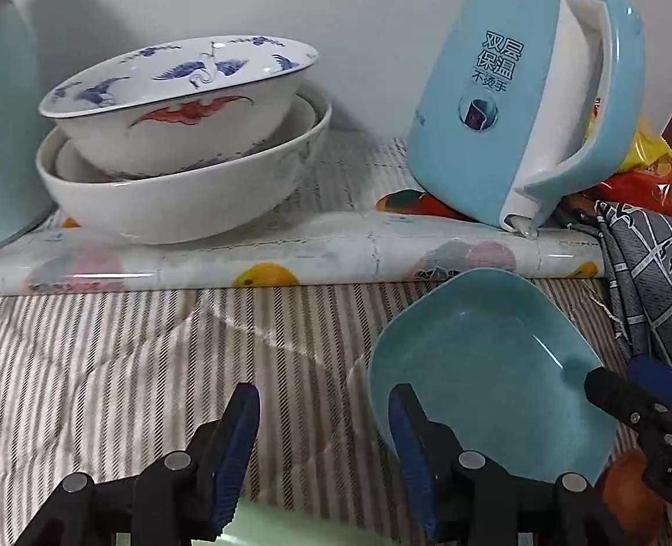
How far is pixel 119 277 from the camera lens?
0.177m

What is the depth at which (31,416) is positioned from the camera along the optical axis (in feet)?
0.436

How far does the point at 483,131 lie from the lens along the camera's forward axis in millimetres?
216

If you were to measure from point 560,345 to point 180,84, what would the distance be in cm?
33.9

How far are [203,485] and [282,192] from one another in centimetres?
15.6

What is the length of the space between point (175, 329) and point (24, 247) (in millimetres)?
145

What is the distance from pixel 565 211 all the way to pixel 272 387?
0.308 m

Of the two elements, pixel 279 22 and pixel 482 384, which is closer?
pixel 482 384

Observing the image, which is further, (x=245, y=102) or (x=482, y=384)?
(x=482, y=384)

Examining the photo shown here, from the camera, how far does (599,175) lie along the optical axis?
6.35 inches

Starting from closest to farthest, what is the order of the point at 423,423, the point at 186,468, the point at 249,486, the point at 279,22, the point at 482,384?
the point at 186,468 < the point at 423,423 < the point at 249,486 < the point at 482,384 < the point at 279,22

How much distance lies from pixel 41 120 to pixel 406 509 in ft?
1.156

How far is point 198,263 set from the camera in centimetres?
18.8

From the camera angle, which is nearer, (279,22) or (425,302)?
(425,302)

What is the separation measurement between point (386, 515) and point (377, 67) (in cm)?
35.1

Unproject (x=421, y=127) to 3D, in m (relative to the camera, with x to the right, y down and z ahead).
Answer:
(0.068, -0.117, 0.264)

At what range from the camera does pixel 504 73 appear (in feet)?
0.619

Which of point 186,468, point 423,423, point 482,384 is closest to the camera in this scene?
point 186,468

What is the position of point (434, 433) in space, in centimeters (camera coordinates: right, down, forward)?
(2.7, 4.2, 8.6)

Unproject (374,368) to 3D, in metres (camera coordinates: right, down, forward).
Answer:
(0.017, 0.043, 0.156)

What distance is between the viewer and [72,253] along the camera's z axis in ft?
0.596

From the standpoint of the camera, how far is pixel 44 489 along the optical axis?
11.1 cm

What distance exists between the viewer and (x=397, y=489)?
0.147 m
